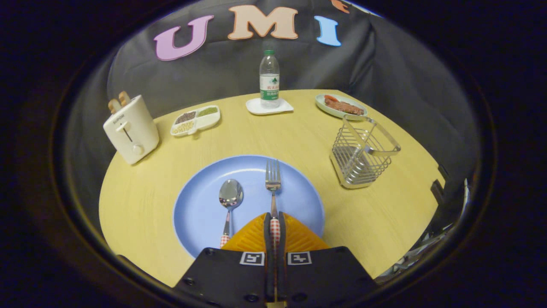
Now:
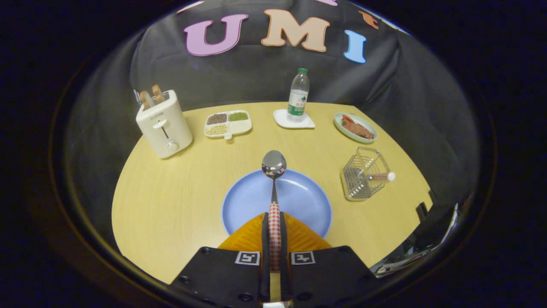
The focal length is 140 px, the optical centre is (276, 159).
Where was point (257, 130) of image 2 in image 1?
[227, 122]
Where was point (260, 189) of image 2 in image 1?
[224, 181]
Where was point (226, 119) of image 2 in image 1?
[195, 115]
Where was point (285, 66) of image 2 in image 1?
[256, 57]
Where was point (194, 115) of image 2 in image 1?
[166, 118]
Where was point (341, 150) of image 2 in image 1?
[328, 130]
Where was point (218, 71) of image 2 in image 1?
[188, 71]
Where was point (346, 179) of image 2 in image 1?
[338, 161]
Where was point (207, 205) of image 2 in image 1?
[169, 209]
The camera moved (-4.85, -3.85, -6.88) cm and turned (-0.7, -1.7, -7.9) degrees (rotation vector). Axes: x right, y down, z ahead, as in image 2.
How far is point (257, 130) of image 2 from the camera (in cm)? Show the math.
Same point in image 1: (227, 122)
Lens distortion: too large to triangulate
Depth by eye ≈ 44.6 cm
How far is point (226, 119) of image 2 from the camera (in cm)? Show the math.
Same point in image 1: (195, 115)
Lens distortion: too large to triangulate
Depth by eye ≈ 45.1 cm
